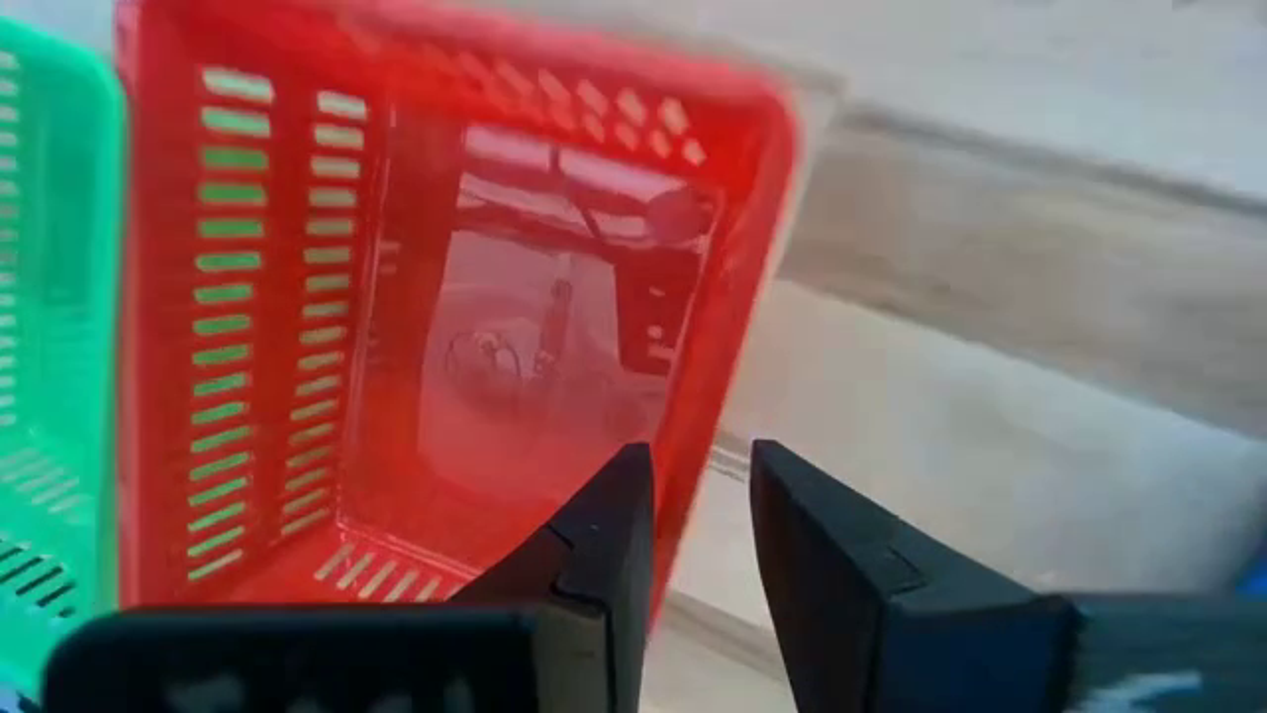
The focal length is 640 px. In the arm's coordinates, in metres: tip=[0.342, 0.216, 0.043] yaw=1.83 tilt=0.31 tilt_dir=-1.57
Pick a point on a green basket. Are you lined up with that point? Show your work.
Green basket: at (76, 561)
Going straight down, the gripper lands at: (751, 380)
Gap right in the image ≈ -0.181 m
Gap up in the image ≈ -0.058 m
Image right, in the arm's axes = (cos(yaw), sin(yaw)) = (cos(1.83), sin(1.83)) = (-0.256, 0.967)
Image up, in the arm's axes = (-sin(yaw), cos(yaw)) = (-0.967, -0.256)
Move = gap right * image right + gap up * image up = -0.181 * (-0.256, 0.967) + (-0.058) * (-0.967, -0.256) = (0.102, -0.160) m
Goal = tip + move = (0.342, 0.216) + (0.102, -0.160) = (0.444, 0.056) m
Length of the move = sqrt(0.102^2 + (-0.160)^2) = 0.190 m
Lined up (within 0.02 m)? 0.190 >= 0.02, so no
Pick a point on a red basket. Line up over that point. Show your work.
Red basket: at (460, 195)
Going straight down, the gripper lands at: (751, 380)
Gap right in the image ≈ -0.072 m
Gap up in the image ≈ 0.043 m
Image right, in the arm's axes = (cos(yaw), sin(yaw)) = (cos(1.83), sin(1.83)) = (-0.256, 0.967)
Image up, in the arm's axes = (-sin(yaw), cos(yaw)) = (-0.967, -0.256)
Move = gap right * image right + gap up * image up = -0.072 * (-0.256, 0.967) + 0.043 * (-0.967, -0.256) = (-0.023, -0.081) m
Goal = tip + move = (0.342, 0.216) + (-0.023, -0.081) = (0.319, 0.135) m
Length of the move = sqrt((-0.023)^2 + (-0.081)^2) = 0.084 m
Lined up already (within 0.02 m)? 0.084 >= 0.02, so no
